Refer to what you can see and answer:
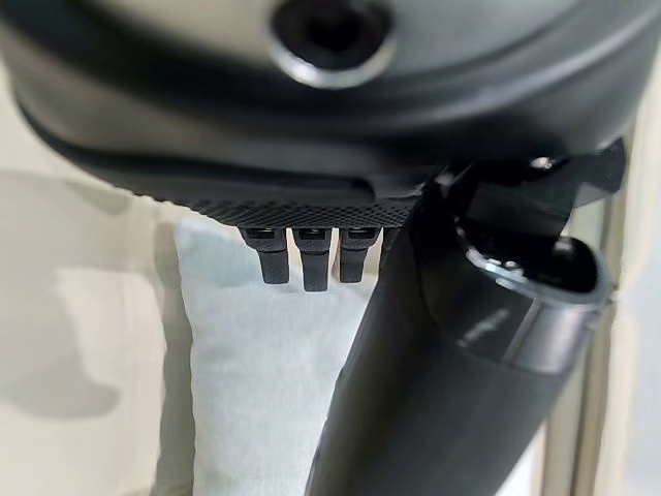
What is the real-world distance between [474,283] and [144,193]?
0.071m

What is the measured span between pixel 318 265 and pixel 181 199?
9.1 cm

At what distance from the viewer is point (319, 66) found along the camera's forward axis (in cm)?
4.7

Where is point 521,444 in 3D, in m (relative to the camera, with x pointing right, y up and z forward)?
(0.040, -0.042, 0.072)

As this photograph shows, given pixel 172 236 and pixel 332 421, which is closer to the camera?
pixel 332 421

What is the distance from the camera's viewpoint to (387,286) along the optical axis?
79 millimetres

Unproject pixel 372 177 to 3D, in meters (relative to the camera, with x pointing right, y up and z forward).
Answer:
(0.005, 0.017, 0.063)

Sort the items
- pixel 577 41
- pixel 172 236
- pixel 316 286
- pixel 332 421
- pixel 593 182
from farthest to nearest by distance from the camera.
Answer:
pixel 172 236
pixel 316 286
pixel 332 421
pixel 593 182
pixel 577 41

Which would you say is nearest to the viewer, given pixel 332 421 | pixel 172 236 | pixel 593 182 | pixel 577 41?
pixel 577 41

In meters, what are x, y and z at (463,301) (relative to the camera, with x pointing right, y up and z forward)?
(0.023, -0.008, 0.062)

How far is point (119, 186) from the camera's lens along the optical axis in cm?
6.3

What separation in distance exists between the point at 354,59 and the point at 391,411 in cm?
7.3

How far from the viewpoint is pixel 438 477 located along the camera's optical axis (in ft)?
0.245

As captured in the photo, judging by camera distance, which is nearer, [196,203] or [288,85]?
[288,85]

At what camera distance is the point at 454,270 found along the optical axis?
0.205 ft

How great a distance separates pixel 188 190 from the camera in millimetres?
65

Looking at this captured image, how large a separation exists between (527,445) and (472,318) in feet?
0.131

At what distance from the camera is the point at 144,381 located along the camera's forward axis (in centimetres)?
27.3

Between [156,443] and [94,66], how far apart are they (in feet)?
1.124

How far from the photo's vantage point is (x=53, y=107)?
50mm

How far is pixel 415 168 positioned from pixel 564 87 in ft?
0.082

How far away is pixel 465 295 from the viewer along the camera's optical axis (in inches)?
2.42
